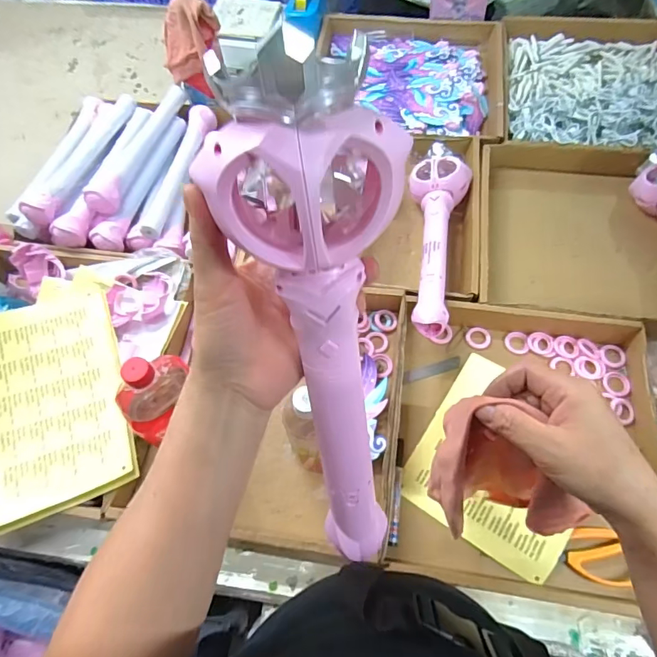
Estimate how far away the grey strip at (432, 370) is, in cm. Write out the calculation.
Edges: (403, 378), (460, 362)
True size ≈ 8.9 cm
Size in the image = √((460 - 403)² + (378 - 362)²) = 59 px
Focal length ≈ 470 px
Depth = focal length × true size / size in the image = 470 × 8.9 / 59 = 70.9 cm
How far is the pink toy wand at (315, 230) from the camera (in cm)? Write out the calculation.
Edges: (362, 33), (331, 541)
True size ≈ 31.9 cm
Size in the image = √((362 - 331)² + (541 - 33)²) = 509 px
Depth = focal length × true size / size in the image = 470 × 31.9 / 509 = 29.5 cm
